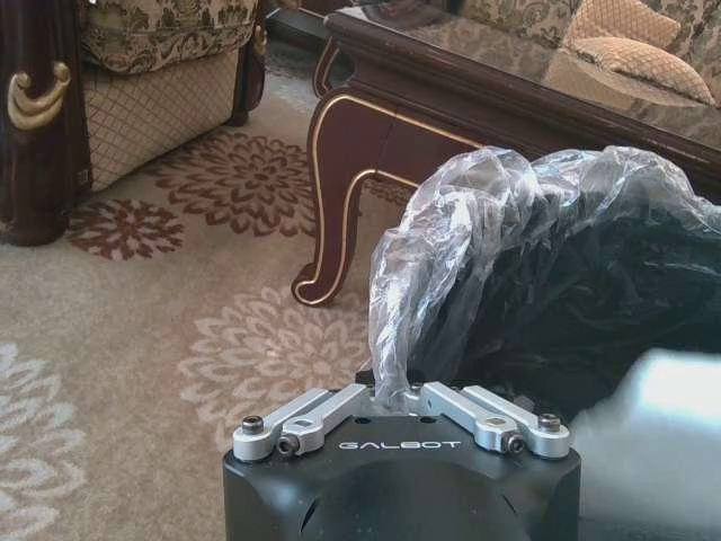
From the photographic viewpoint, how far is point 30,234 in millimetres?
766

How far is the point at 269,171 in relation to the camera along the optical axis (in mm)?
1265

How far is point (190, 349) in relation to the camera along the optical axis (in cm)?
72.0

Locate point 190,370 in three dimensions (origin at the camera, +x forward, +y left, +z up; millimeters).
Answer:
(689, 267, -147)

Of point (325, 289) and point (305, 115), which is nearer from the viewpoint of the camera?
point (325, 289)

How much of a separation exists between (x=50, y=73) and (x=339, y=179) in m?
0.46

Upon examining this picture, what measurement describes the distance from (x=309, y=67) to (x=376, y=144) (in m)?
1.85

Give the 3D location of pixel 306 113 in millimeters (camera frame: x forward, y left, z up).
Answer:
(1724, 215, 633)

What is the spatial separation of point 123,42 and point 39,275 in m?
0.42

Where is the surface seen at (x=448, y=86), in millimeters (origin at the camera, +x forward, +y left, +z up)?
(590, -115, 253)

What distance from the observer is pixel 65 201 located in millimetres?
799

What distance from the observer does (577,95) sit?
23.12 inches

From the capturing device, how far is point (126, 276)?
2.632ft

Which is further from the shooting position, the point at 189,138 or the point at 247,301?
the point at 189,138

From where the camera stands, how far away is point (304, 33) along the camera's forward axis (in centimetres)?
250.6

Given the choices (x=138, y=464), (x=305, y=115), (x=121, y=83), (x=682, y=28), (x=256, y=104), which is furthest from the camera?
(x=682, y=28)

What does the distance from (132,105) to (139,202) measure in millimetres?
205

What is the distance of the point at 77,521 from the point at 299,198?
860 mm

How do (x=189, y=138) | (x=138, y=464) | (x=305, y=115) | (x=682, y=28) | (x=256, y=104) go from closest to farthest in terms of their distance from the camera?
(x=138, y=464) < (x=189, y=138) < (x=256, y=104) < (x=305, y=115) < (x=682, y=28)

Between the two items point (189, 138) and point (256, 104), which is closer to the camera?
point (189, 138)

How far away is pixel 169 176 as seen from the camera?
1096 millimetres

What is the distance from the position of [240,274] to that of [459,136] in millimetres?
503

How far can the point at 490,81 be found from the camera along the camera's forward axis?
1.853ft
